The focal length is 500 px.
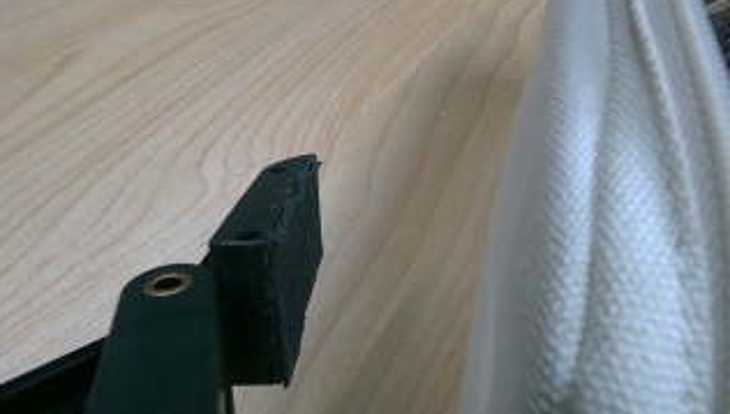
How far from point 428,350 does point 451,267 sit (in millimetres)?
30

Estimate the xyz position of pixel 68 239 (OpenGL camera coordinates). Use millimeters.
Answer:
(-82, -9, -146)

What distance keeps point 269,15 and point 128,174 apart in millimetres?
104

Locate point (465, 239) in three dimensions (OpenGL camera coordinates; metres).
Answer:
(0.034, -0.011, -0.166)

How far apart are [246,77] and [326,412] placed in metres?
0.130

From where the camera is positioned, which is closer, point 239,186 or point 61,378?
point 61,378

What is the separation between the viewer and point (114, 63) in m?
0.193

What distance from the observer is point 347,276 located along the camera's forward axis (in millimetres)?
152

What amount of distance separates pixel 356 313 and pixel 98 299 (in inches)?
2.68

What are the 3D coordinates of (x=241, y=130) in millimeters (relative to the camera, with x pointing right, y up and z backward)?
(-43, 27, -182)

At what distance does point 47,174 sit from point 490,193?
14.4cm

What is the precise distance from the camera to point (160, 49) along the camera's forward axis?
201mm

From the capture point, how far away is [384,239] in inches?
6.37

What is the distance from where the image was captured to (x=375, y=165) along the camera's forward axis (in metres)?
0.181

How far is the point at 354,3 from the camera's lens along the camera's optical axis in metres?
0.246

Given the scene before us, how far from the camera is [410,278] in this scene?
0.505ft

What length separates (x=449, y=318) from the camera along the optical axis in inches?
5.79

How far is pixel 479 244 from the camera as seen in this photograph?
16.6 centimetres

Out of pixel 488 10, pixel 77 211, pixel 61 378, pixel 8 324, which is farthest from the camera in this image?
pixel 488 10

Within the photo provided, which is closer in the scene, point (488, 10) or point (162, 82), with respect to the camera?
point (162, 82)

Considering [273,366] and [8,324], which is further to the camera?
[8,324]

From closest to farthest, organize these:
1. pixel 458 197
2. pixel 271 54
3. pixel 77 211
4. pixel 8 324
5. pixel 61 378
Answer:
1. pixel 61 378
2. pixel 8 324
3. pixel 77 211
4. pixel 458 197
5. pixel 271 54

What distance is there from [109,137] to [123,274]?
53mm
